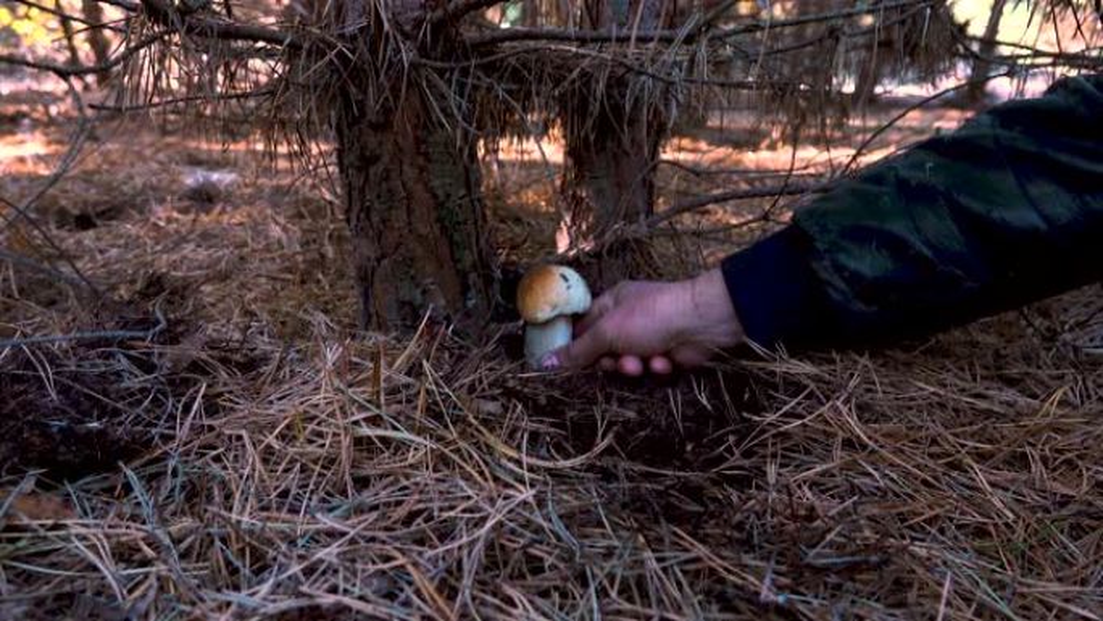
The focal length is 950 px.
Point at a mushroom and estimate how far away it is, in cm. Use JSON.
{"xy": [550, 308], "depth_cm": 77.1}
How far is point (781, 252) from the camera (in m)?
0.705
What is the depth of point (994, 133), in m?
0.646
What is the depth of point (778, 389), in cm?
71.7
